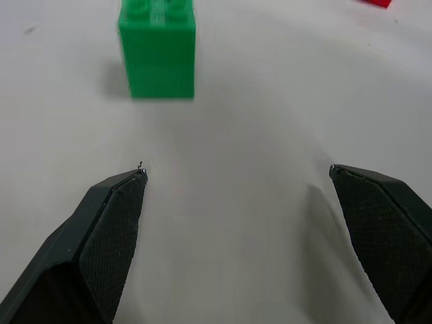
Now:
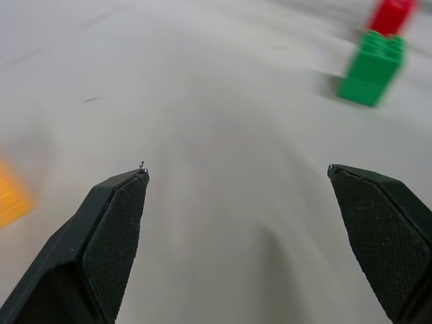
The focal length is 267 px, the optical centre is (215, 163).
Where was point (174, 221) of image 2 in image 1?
[98, 164]
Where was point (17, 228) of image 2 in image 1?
out of view
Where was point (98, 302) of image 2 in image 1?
on the gripper
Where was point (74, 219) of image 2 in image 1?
on the gripper
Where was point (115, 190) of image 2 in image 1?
on the gripper
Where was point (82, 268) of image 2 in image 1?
on the gripper
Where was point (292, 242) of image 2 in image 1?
[243, 191]
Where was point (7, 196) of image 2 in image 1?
out of view
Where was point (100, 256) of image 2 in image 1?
on the gripper
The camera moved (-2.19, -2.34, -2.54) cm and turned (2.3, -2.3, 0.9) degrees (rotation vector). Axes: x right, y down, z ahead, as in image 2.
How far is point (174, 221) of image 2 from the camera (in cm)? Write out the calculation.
In image 1: (98, 164)
Lens distortion: small
With the camera's turn undone = (98, 164) rotated by (-2.3, 2.3, -0.9) degrees = (111, 176)
Disparity in x = 111 - 174 = -63 px
Pixels from centre = 111 - 215 = -104 px
Depth = (focal length * move right - pixels from centre * move ahead) / disparity = (267 * (-2.19) - (-104) * (-2.54)) / (-63) = (-584.73 - 264.16) / (-63) = -848.89 / (-63) = 13.5 cm
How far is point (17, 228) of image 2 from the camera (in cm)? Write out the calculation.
In image 1: out of view, so can't triangulate
Depth by eye ~ 13.5 cm
